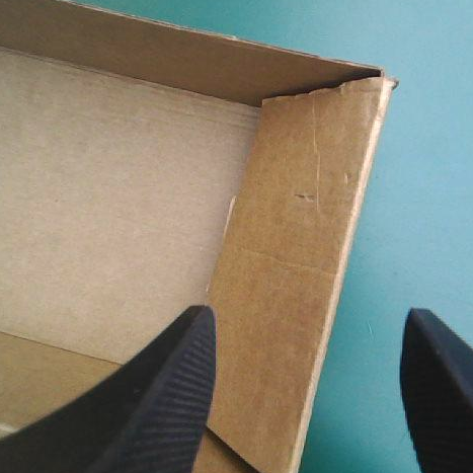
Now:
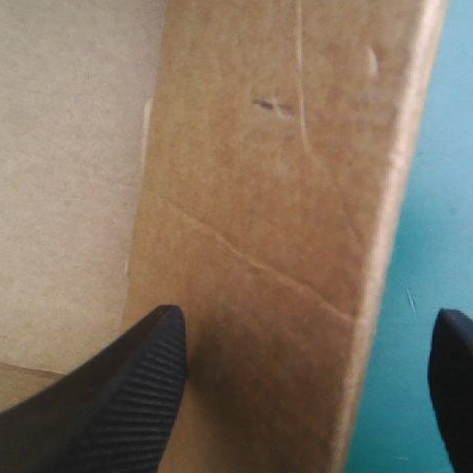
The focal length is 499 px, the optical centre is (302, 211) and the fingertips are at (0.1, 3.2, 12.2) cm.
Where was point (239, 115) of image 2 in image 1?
[287, 201]
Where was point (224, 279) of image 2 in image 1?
[273, 276]
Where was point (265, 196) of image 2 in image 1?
[298, 235]
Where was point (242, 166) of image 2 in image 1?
[287, 223]
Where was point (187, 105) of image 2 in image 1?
[258, 198]
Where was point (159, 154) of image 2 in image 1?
[237, 224]
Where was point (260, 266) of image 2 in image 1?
[293, 265]
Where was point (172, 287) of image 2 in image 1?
[240, 289]
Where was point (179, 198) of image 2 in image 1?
[249, 243]
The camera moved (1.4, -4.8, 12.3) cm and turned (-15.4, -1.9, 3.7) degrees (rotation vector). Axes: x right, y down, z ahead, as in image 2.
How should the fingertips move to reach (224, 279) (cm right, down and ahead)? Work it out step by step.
In image 1: (273, 276)
Lens distortion: small
Without the rotation = (273, 276) rotated by (15.4, 1.9, -3.7) degrees = (290, 142)
Parallax in y = 142 - 279 = -137 px
Pixels from centre = 142 - 211 = -69 px
Depth = (focal length * move down - pixels from centre * move ahead) / parallax = (499 * (-4.8) - (-69) * 12.3) / (-137) = (-2395.2 - (-848.7)) / (-137) = -1546.5 / (-137) = 11.3 cm
Right of the camera = (x - centre x) * depth / focal length = (224 - 302) * 11.3 / 499 = -1.8 cm
Down from the camera = (y - centre y) * depth / focal length = (279 - 211) * 11.3 / 499 = 1.5 cm
From the fingertips = (right, down, depth) - fingertips = (-1.8, 1.5, 11.3) - (0.1, 3.2, 12.2) = (-1.9, -1.7, -0.9) cm
Between the fingers? no
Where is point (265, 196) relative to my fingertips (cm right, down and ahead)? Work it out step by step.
In image 1: (298, 235)
Lens distortion: small
Without the rotation = (298, 235) rotated by (15.4, 1.9, -3.7) degrees = (312, 99)
Parallax in y = 99 - 196 = -97 px
Pixels from centre = 99 - 211 = -112 px
Depth = (focal length * move down - pixels from centre * move ahead) / parallax = (499 * (-4.8) - (-112) * 12.3) / (-97) = (-2395.2 - (-1377.6)) / (-97) = -1017.6 / (-97) = 10.5 cm
Right of the camera = (x - centre x) * depth / focal length = (265 - 302) * 10.5 / 499 = -0.8 cm
Down from the camera = (y - centre y) * depth / focal length = (196 - 211) * 10.5 / 499 = -0.3 cm
From the fingertips = (right, down, depth) - fingertips = (-0.8, -0.3, 10.5) - (0.1, 3.2, 12.2) = (-0.9, -3.5, -1.7) cm
Between the fingers? no
